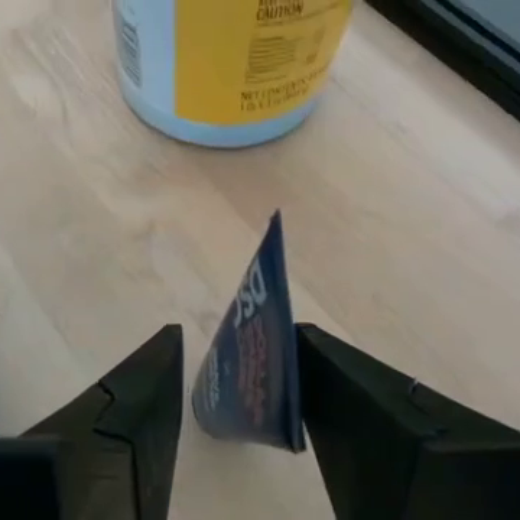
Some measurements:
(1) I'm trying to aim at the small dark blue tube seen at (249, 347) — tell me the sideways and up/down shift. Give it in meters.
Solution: Centering the claw on the small dark blue tube seen at (249, 347) means moving it 0.003 metres right and 0.000 metres down.
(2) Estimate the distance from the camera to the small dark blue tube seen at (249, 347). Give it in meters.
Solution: The small dark blue tube seen at (249, 347) is at a depth of 0.106 metres.
